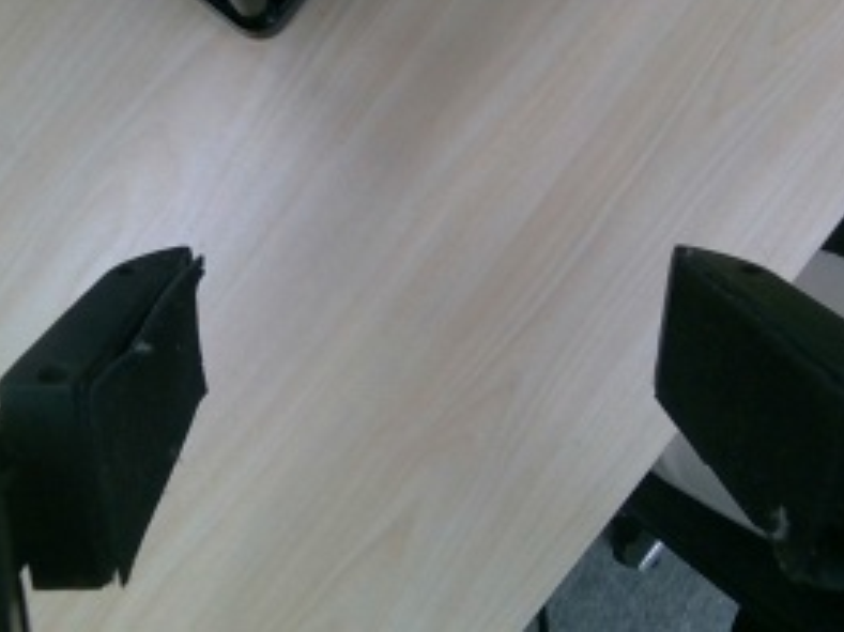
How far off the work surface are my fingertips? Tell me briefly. The drop is 7.1 inches.
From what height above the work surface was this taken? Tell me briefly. The camera is at 11.5 inches.
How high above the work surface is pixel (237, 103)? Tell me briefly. Its height is 0.0 inches.
